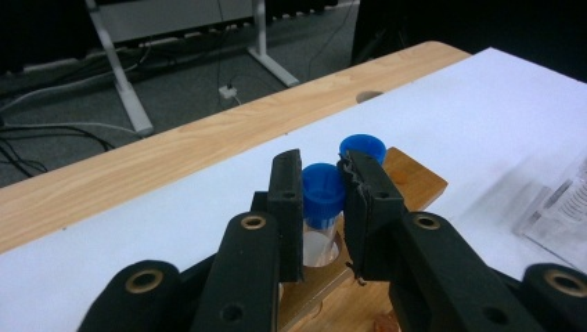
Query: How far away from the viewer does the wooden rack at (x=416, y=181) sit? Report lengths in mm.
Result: 147 mm
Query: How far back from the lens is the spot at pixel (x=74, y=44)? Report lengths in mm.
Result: 1616 mm
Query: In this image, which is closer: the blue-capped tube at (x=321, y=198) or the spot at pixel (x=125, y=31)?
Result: The blue-capped tube at (x=321, y=198)
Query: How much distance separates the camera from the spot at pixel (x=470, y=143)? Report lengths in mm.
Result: 307 mm
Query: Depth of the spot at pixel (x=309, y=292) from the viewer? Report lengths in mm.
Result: 104 mm
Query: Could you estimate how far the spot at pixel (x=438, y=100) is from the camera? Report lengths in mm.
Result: 364 mm
